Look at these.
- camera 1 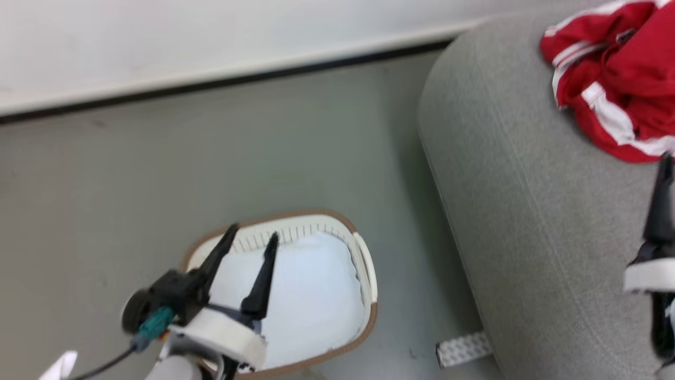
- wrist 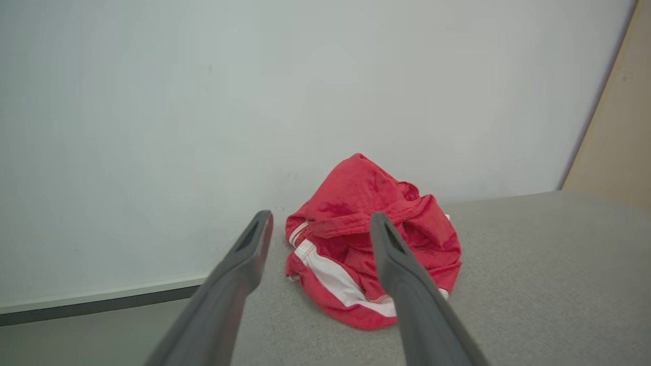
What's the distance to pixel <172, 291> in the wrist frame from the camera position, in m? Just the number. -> 0.666
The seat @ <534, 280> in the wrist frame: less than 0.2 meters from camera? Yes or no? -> no
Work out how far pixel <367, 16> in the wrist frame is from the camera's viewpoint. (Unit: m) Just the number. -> 0.543
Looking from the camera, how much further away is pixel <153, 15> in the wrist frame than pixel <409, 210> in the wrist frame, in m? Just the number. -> 0.162
